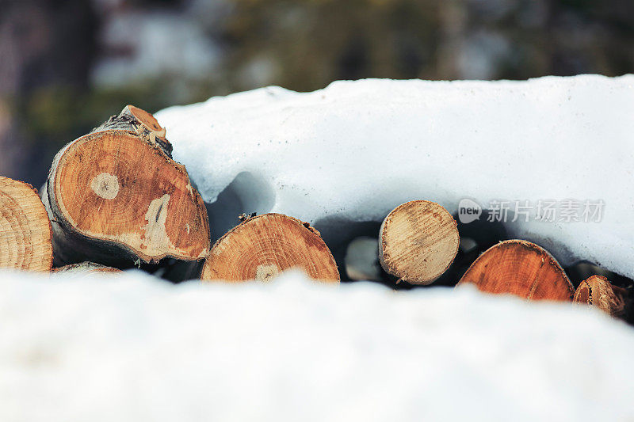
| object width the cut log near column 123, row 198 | 22 centimeters. |
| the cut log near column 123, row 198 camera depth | 74 centimeters. |
